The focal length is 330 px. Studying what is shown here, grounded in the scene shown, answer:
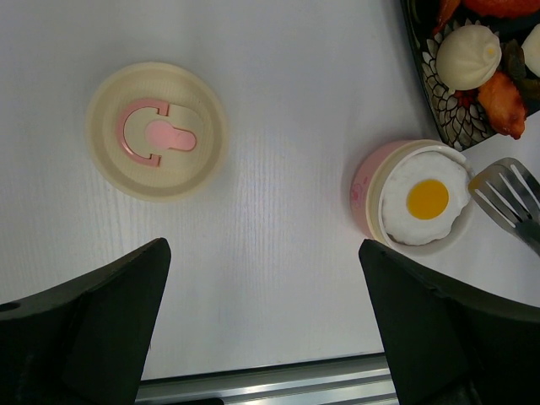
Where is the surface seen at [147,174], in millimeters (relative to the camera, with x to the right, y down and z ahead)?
(-106, -27, 279)

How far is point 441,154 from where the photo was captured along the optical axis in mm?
299

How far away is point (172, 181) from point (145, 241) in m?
0.066

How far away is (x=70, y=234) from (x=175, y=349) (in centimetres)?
15.4

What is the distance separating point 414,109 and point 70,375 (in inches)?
14.10

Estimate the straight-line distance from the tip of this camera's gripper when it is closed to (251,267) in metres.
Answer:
0.194

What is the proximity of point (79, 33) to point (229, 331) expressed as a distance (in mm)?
304

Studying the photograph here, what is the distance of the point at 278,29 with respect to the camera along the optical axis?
293mm

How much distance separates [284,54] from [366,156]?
12.9 cm

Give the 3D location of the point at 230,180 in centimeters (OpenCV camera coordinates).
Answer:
(-3.8, -2.3, 31.3)

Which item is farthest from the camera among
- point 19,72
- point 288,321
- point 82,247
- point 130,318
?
point 288,321

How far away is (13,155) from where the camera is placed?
0.267m

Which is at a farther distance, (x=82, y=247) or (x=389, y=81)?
(x=389, y=81)

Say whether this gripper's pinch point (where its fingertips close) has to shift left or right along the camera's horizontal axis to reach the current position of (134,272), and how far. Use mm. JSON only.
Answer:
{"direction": "left", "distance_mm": 44}

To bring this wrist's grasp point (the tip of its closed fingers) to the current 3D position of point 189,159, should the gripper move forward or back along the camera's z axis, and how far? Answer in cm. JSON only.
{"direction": "forward", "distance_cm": 13.5}

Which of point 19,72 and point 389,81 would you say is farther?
point 389,81

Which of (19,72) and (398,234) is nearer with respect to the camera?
(19,72)

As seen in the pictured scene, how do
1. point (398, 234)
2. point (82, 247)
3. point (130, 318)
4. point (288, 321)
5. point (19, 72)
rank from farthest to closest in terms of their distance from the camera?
point (288, 321), point (398, 234), point (82, 247), point (19, 72), point (130, 318)

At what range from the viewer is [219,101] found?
11.60 inches

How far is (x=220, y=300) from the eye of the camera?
1.106 ft

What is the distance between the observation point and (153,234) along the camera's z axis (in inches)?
12.08

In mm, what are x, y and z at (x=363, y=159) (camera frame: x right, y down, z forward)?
(95, -48, 340)

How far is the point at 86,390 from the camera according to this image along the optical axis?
0.081 meters

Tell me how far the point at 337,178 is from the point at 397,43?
0.475ft

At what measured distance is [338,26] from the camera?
0.305 metres

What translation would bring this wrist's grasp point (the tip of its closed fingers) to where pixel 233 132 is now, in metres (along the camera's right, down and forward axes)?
(-0.033, -0.087, 0.154)

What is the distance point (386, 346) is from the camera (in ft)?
0.394
